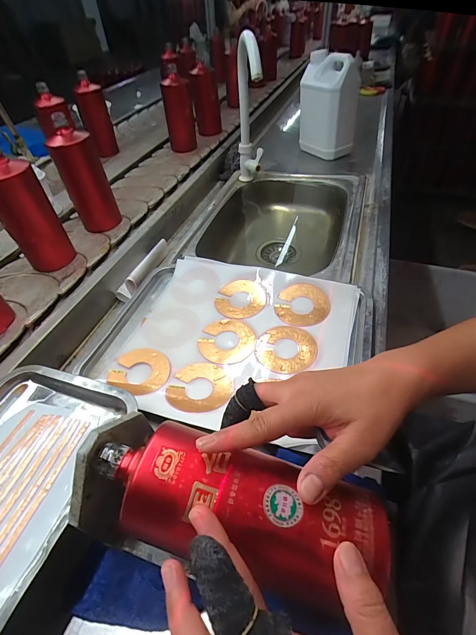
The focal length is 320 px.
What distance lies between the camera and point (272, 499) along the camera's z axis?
214 mm

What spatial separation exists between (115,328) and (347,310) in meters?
0.361

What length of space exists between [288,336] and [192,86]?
2.778ft

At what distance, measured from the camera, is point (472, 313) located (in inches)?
48.19

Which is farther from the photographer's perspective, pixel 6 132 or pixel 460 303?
pixel 460 303

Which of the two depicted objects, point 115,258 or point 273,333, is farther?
point 115,258

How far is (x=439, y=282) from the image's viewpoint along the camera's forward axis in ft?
3.930

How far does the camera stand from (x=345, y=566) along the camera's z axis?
0.601ft

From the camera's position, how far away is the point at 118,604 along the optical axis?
0.281 m

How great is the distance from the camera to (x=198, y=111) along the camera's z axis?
3.374 feet

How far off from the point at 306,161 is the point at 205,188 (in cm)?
33.9

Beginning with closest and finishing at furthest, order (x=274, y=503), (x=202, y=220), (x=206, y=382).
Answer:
(x=274, y=503)
(x=206, y=382)
(x=202, y=220)

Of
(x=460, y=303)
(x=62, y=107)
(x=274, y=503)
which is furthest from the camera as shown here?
(x=460, y=303)

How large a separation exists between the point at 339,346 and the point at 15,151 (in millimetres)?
1251

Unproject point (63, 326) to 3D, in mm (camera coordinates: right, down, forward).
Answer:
(-286, 15, 529)

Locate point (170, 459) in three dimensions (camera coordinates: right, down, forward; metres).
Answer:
(-0.047, 0.098, 0.224)

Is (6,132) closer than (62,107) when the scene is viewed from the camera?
No

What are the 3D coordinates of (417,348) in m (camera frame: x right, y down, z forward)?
(0.163, 0.028, 0.293)

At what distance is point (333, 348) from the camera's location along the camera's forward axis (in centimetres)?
44.5

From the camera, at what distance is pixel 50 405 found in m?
0.376

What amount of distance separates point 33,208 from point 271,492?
57.7cm

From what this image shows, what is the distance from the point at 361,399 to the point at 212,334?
279 millimetres

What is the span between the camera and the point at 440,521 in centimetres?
34.0
